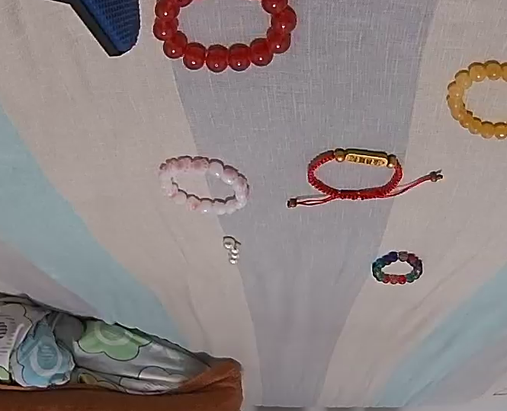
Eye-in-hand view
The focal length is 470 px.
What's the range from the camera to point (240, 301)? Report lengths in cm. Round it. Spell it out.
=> sixty-five centimetres
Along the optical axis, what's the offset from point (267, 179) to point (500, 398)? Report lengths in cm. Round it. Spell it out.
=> seventy-five centimetres
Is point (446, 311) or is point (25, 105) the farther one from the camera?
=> point (446, 311)
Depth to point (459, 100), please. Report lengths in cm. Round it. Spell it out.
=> twenty-six centimetres
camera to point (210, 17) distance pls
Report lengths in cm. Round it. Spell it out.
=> twenty-four centimetres
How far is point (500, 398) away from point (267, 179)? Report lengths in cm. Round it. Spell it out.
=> one hundred sixteen centimetres
